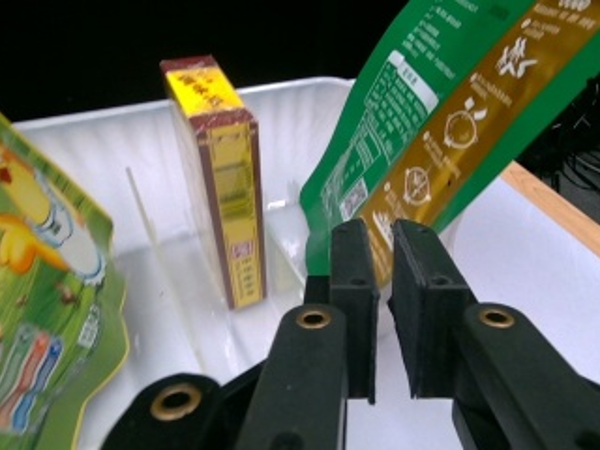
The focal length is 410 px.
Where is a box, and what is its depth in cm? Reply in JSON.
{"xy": [216, 122], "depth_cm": 15.1}
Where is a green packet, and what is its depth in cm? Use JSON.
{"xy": [36, 336], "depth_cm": 15.0}
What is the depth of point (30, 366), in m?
0.148
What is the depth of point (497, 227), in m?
0.321
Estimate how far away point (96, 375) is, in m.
0.180
